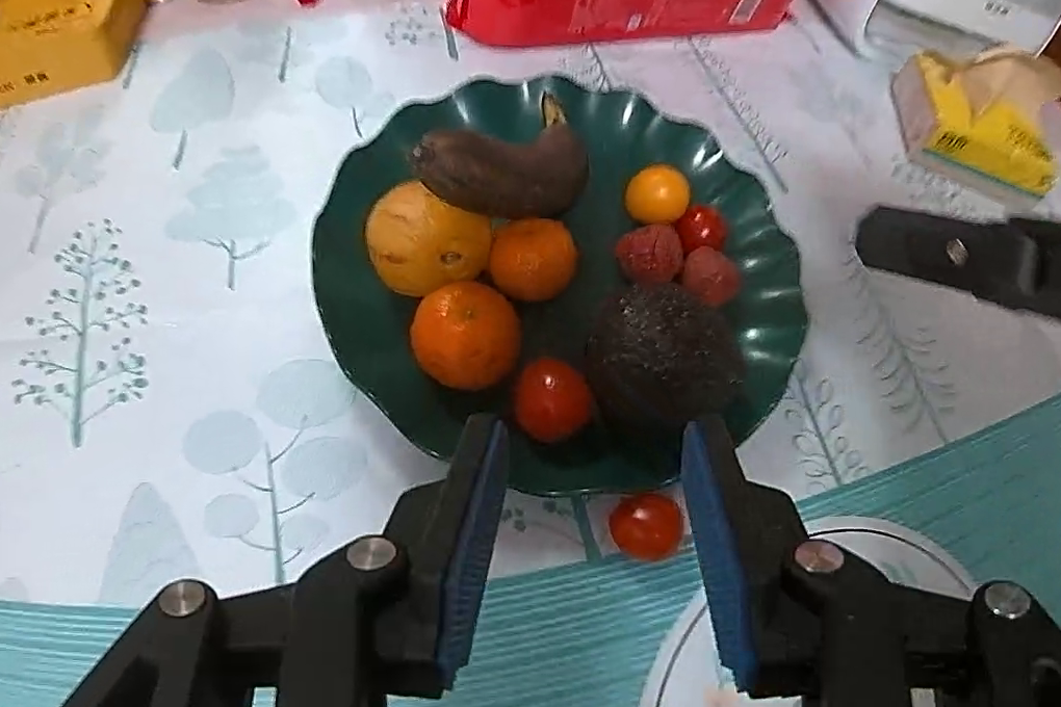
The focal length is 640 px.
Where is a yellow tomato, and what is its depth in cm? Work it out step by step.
Location: (657, 194)
Opposite edges: (624, 193), (691, 193)
Span in the image = 691 - 624 = 67 px
Real span ≈ 3.4 cm
Distance from the camera = focal length * real span / span in the image = 640 * 3.4 / 67 = 32.5 cm
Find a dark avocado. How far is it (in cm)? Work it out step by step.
Location: (663, 361)
Opposite edges: (594, 390), (728, 323)
Span in the image = sqrt((728 - 594)^2 + (390 - 323)^2) = 150 px
Real span ≈ 6.0 cm
Distance from the camera = focal length * real span / span in the image = 640 * 6.0 / 150 = 25.6 cm
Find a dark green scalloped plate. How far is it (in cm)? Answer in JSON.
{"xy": [756, 215], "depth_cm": 34.0}
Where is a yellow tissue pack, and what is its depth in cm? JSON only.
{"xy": [985, 122], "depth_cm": 40.5}
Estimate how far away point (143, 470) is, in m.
0.218
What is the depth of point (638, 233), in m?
0.304
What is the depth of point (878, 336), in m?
0.338
